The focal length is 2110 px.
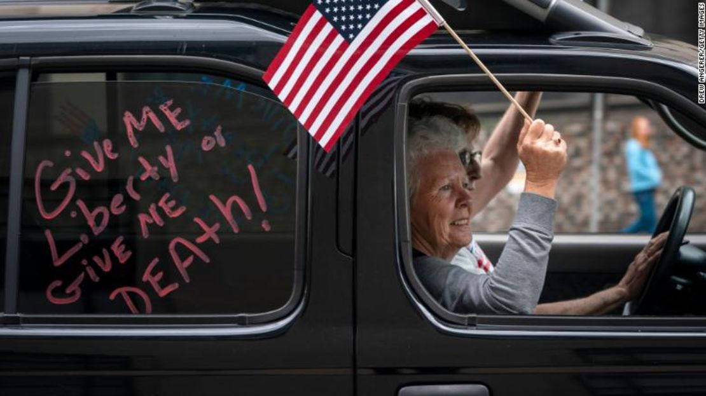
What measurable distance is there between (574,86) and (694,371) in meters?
0.65

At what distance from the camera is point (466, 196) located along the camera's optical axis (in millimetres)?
5281

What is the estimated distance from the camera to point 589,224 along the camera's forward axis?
19.9 meters

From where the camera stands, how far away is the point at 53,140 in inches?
175

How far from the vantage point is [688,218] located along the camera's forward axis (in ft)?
19.2

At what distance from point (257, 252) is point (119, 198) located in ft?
1.03

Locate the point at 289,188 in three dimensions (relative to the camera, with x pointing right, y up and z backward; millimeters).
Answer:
(-133, 20, -4410)

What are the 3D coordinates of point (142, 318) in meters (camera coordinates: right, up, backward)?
(-0.44, -0.25, -4.43)

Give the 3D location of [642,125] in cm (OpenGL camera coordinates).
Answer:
(247, 62, -1802)

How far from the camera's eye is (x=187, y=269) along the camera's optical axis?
14.5 feet

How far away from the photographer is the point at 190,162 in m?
4.41

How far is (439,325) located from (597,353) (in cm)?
33

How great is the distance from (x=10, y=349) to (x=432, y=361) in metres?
0.87

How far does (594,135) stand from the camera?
20453 millimetres

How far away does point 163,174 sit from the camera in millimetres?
4414

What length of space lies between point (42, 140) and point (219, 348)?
58cm

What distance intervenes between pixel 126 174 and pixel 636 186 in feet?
45.8

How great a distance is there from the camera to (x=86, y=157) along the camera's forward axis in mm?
4418
